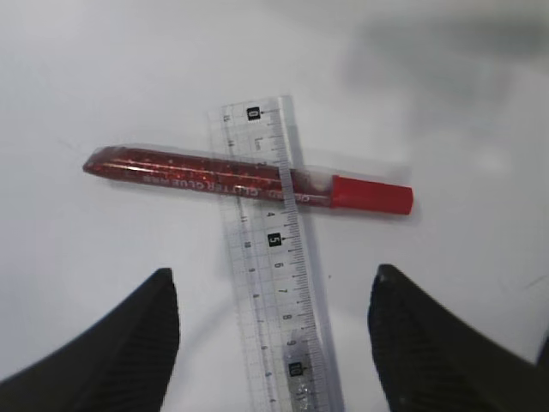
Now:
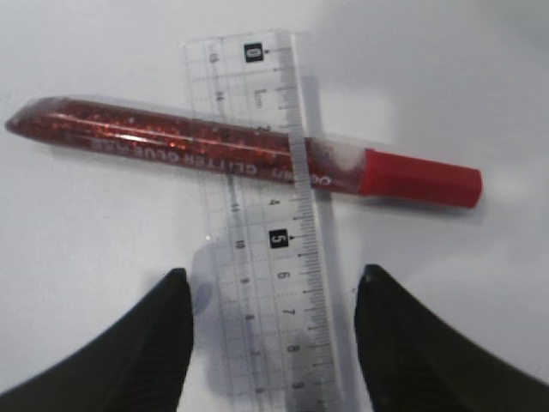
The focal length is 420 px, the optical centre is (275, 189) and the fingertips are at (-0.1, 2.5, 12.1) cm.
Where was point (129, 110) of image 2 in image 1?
[168, 154]
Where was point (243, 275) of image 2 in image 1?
[250, 266]
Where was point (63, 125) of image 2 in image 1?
[123, 166]
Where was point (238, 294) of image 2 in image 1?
[248, 280]
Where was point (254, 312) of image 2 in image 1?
[258, 292]
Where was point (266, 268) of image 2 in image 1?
[266, 260]
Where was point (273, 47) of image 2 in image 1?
[266, 109]
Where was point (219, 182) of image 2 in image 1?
[232, 202]
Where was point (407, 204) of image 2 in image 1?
[365, 214]
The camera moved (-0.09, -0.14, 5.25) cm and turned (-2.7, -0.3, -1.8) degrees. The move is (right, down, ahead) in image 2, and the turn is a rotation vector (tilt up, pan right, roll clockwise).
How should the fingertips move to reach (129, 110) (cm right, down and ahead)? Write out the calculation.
In image 1: (168, 154)
Lens distortion: small
Corrected for the turn = (168, 154) rotated by (2.7, 0.3, 1.8) degrees = (171, 131)
Parallax in x = 171 - 129 = 42 px
Pixels from centre = 171 - 275 = -104 px
Depth = (focal length * move right - pixels from centre * move ahead) / parallax = (420 * (-0.09) - (-104) * 5.25) / 42 = (-37.8 - (-546)) / 42 = 508.2 / 42 = 12.1 cm
Right of the camera = (x - centre x) * depth / focal length = (129 - 275) * 12.1 / 420 = -4.2 cm
Down from the camera = (y - centre y) * depth / focal length = (110 - 189) * 12.1 / 420 = -2.3 cm
From the fingertips = (right, down, depth) - fingertips = (-4.2, -2.3, 12.1) - (-0.1, 2.5, 12.1) = (-4.1, -4.8, 0.0) cm
If I closed now, would that point be between the fingertips? no
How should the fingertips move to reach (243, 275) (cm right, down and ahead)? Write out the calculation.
In image 1: (250, 266)
Lens distortion: small
Corrected for the turn = (250, 266) rotated by (2.7, 0.3, 1.8) degrees = (250, 245)
Parallax in y = 245 - 275 = -30 px
Pixels from centre = 245 - 189 = 56 px
Depth = (focal length * move down - pixels from centre * move ahead) / parallax = (420 * (-0.14) - 56 * 5.25) / (-30) = (-58.8 - 294) / (-30) = -352.8 / (-30) = 11.8 cm
Right of the camera = (x - centre x) * depth / focal length = (243 - 275) * 11.8 / 420 = -0.9 cm
Down from the camera = (y - centre y) * depth / focal length = (275 - 189) * 11.8 / 420 = 2.4 cm
From the fingertips = (right, down, depth) - fingertips = (-0.9, 2.4, 11.8) - (-0.1, 2.5, 12.1) = (-0.8, -0.1, -0.3) cm
If I closed now, would that point be between the fingertips? yes
